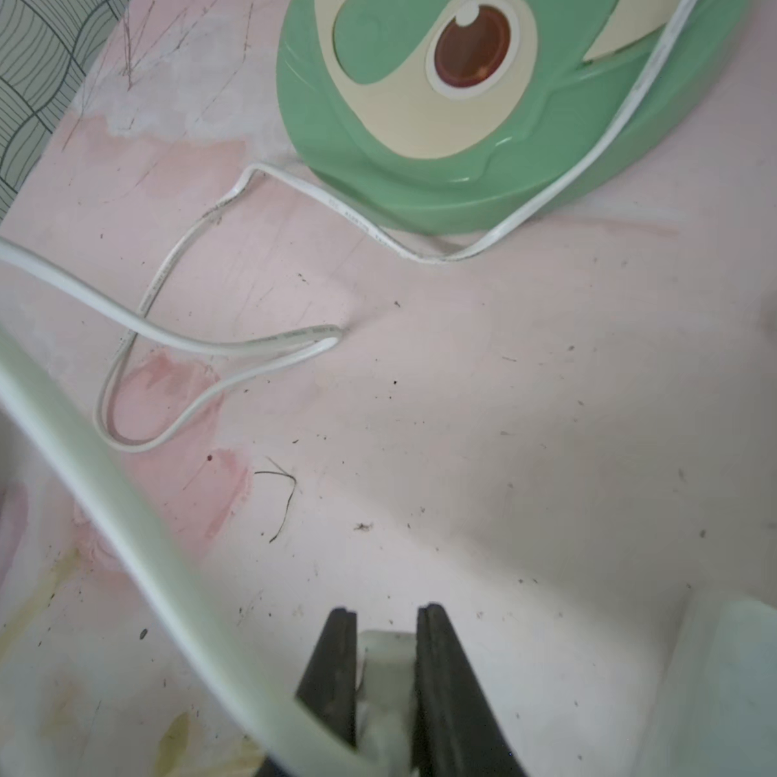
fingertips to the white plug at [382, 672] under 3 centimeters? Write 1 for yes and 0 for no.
1

